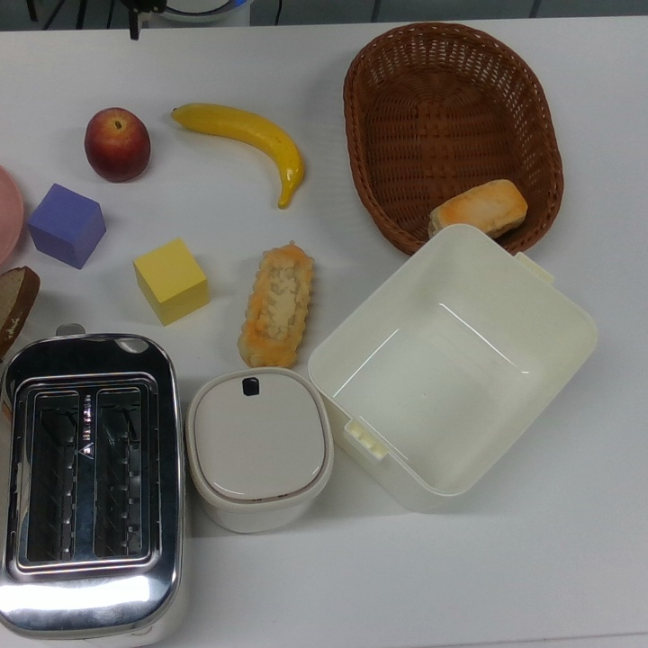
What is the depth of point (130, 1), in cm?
69.6
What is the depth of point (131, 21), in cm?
72.0
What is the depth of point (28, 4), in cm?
72.0
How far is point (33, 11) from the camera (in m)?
0.729
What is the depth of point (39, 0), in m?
0.737
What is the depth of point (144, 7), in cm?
70.7
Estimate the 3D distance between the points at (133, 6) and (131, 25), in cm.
2.7
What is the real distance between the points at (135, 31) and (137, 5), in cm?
3.9
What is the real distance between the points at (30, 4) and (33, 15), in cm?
1.4
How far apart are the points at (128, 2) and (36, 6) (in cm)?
9.7
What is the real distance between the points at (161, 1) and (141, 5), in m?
0.021
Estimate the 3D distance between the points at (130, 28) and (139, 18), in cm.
1.5
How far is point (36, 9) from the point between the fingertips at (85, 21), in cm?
4.4
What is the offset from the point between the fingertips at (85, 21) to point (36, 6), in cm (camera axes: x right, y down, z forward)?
-4.1, -0.8, -1.4
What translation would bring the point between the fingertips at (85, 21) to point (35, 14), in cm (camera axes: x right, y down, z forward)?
-4.4, -0.2, -0.9
